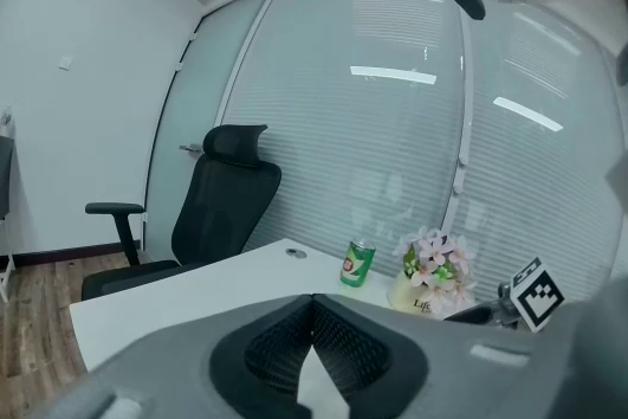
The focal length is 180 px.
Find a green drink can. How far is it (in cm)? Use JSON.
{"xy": [358, 256], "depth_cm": 40.1}
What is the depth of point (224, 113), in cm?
83.9
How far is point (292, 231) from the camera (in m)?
0.73
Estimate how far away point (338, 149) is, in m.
0.65
